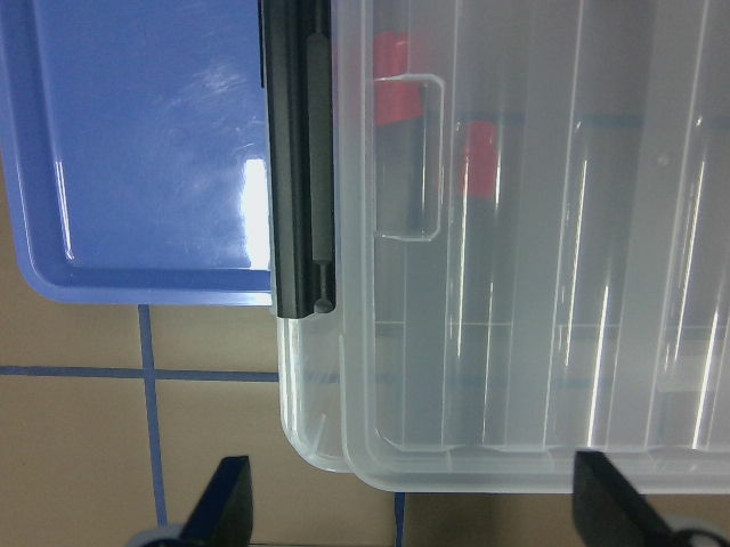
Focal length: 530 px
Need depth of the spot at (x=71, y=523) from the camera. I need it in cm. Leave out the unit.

53.7

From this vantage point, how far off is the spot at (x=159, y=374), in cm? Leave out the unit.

49.4

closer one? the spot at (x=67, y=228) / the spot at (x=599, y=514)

spot at (x=599, y=514)

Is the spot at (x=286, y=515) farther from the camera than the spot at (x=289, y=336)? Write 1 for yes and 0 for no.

1

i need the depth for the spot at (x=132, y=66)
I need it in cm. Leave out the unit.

42.3

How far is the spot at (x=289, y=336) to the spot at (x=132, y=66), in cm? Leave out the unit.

28.1

